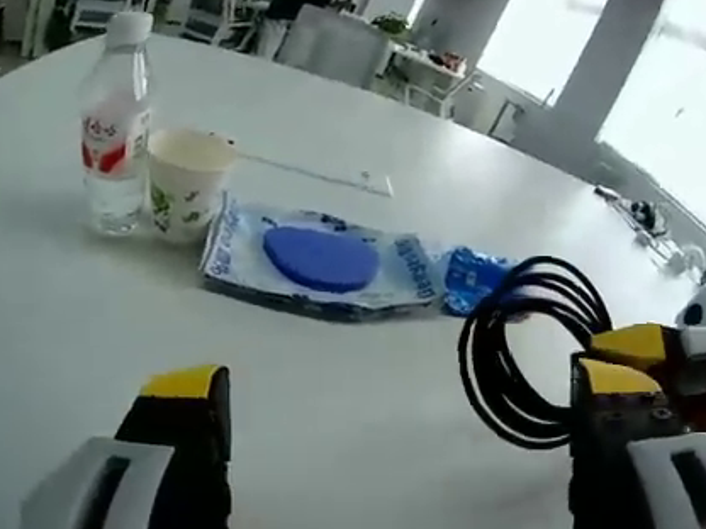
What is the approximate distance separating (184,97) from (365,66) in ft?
3.769

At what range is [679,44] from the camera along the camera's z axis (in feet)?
4.406

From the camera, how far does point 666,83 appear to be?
153.3 centimetres

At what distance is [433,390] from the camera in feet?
0.869

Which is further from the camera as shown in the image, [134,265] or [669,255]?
[669,255]

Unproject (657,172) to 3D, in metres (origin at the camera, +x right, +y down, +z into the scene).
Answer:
(2.008, -0.544, 1.684)

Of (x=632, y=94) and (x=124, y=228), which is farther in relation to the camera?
(x=632, y=94)

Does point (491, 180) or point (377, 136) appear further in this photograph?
point (491, 180)

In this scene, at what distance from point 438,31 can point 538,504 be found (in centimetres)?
597.6

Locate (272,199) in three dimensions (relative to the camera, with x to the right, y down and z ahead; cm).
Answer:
(-9.0, -7.0, 38.6)

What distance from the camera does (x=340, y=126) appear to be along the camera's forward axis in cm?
63.4

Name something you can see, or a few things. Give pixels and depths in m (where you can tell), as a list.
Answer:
- small blue pack (470, 277): 0.376 m
- paper cup (187, 183): 0.235 m
- coiled black cable (521, 348)
- blue disc (318, 258): 0.322 m
- clear water bottle (116, 124)

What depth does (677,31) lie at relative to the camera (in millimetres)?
1323

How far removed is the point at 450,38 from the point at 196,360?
557.8 centimetres

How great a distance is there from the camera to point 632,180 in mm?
1869

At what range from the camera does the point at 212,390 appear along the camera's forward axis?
9.8cm

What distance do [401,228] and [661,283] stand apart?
29.59 inches

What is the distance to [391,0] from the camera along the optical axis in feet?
14.658
